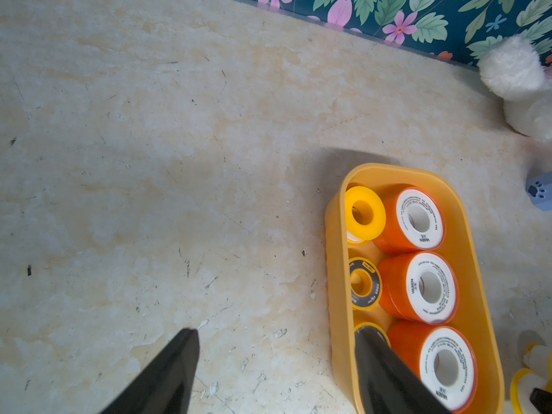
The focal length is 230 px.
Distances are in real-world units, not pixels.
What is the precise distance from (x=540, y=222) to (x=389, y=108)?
0.32 metres

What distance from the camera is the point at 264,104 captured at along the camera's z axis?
1.065 ft

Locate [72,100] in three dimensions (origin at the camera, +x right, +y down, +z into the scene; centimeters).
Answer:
(-23.0, -11.4, 26.9)

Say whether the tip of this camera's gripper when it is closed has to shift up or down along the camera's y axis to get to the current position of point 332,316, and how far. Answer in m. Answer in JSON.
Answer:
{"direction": "down", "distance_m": 0.059}

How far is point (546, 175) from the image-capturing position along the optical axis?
15.02 inches

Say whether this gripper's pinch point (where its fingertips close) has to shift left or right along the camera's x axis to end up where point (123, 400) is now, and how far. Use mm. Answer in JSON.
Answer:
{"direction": "left", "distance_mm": 42}

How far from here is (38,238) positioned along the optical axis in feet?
0.73

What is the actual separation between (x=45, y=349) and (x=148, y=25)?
36.7 centimetres

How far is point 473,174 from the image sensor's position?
380mm

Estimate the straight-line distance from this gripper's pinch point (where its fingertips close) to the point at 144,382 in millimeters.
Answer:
50

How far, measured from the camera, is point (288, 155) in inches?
12.18

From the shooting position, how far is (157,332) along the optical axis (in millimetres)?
223

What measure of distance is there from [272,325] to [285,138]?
218 millimetres

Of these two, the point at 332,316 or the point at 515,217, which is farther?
the point at 515,217

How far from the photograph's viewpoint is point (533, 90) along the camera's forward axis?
0.37 meters

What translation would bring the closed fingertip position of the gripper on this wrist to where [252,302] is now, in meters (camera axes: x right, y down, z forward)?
(-0.028, 0.045, 0.153)

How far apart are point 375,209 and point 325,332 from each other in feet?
0.46

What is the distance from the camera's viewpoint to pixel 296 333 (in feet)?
0.82

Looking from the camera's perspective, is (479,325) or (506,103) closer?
(479,325)

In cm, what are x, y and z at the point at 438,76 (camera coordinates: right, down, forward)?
(31.2, -23.5, 43.3)

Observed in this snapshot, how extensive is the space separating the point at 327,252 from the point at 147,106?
274 mm

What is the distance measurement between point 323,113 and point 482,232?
301 millimetres

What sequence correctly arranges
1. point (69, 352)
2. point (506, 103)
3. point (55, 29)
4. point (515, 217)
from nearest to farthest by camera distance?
1. point (69, 352)
2. point (55, 29)
3. point (515, 217)
4. point (506, 103)

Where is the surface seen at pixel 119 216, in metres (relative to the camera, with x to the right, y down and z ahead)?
(-0.161, 0.009, 0.244)

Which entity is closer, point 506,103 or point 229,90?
point 229,90

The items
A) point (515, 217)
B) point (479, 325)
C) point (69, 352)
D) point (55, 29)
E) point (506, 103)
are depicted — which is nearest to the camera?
point (69, 352)

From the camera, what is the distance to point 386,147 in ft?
1.16
